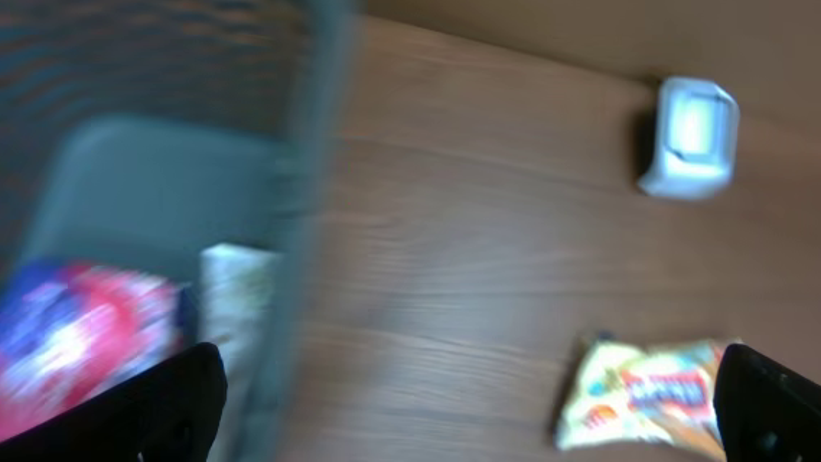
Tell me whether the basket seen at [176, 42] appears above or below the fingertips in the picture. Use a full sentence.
The basket seen at [176, 42] appears above the fingertips in the picture.
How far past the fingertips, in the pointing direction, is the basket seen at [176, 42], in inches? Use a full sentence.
Looking down the gripper's axis, the fingertips are behind the basket seen at [176, 42] by 11.6 inches.
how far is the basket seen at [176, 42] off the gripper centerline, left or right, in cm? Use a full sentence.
The left/right displacement of the basket seen at [176, 42] relative to the tool tip is 21.4 centimeters to the left.
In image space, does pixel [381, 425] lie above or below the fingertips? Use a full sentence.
In the shot, pixel [381, 425] is below the fingertips.
